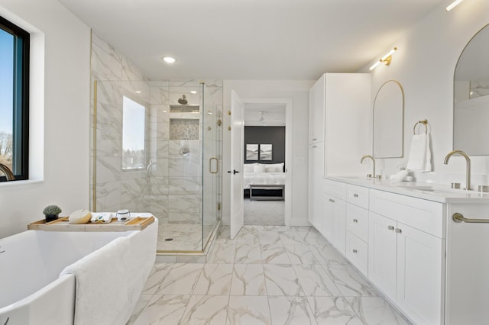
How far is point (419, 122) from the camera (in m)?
2.191
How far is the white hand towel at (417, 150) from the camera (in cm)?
215.4
